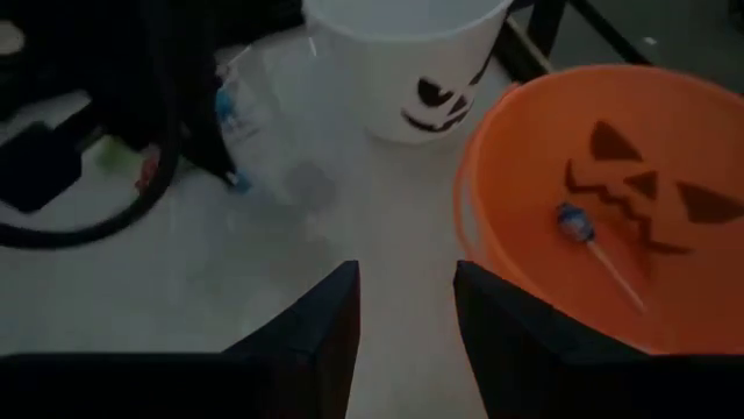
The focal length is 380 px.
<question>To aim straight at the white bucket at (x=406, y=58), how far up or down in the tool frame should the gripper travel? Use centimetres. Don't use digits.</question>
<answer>Up six centimetres</answer>
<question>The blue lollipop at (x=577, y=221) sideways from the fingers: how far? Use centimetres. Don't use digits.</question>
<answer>Right thirteen centimetres</answer>
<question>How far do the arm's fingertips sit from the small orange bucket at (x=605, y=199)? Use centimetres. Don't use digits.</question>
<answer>Twenty-one centimetres</answer>
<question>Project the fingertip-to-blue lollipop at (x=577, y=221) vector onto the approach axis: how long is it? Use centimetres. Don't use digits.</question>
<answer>Fifteen centimetres</answer>
